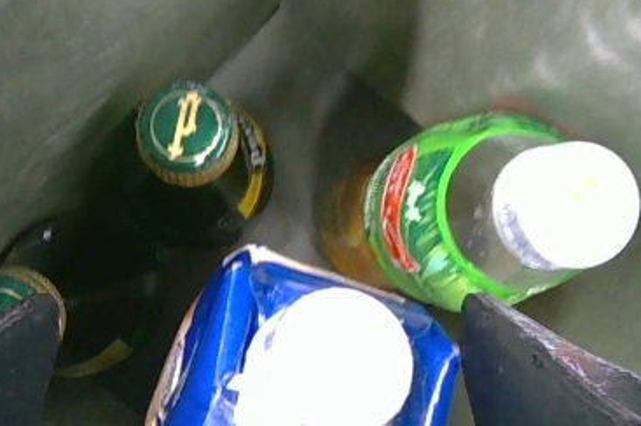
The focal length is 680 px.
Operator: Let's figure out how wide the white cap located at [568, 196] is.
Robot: 0.033 m
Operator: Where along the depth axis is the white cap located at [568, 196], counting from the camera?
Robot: 0.156 m
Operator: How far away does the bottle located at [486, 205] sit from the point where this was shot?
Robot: 0.173 m
